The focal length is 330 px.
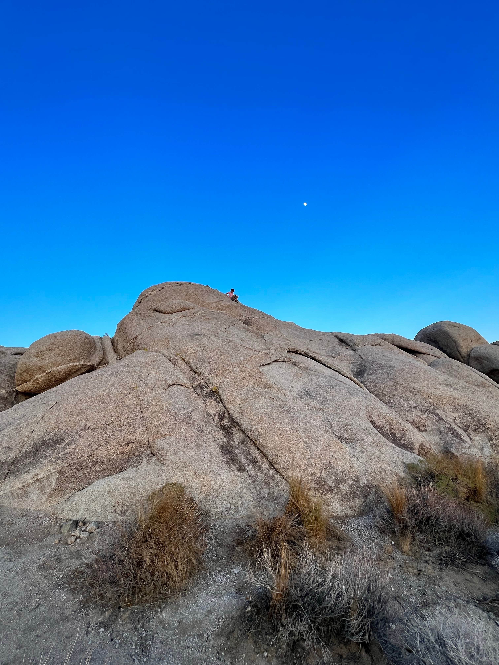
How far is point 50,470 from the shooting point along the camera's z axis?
609 centimetres

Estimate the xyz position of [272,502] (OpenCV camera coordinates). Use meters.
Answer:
(0.41, 3.09, 5.95)

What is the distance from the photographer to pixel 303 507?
5473 millimetres

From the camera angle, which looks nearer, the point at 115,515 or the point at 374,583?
the point at 374,583

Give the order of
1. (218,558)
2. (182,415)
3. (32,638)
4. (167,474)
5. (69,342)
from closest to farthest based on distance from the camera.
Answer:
(32,638), (218,558), (167,474), (182,415), (69,342)

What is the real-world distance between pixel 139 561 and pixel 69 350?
9.14m

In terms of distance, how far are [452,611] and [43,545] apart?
531 cm

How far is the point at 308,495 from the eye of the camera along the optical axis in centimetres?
584

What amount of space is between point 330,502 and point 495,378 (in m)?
17.2

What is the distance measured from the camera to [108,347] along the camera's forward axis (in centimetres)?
1300

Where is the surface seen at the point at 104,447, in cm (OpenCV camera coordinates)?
(-292, 232, 662)

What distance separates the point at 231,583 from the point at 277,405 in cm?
403

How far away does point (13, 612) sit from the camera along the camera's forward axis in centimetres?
357

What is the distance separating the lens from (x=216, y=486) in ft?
19.9

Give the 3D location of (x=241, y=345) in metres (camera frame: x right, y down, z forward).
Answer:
(-0.26, 0.41, 10.19)

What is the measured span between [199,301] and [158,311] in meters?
1.92

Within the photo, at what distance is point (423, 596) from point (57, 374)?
37.6 ft

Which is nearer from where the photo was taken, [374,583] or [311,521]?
[374,583]

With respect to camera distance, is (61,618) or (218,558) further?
(218,558)

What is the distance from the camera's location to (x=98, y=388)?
7.75m

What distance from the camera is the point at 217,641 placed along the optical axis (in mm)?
3373

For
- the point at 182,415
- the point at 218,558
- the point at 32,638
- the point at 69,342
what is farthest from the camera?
the point at 69,342

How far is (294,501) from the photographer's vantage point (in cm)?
564
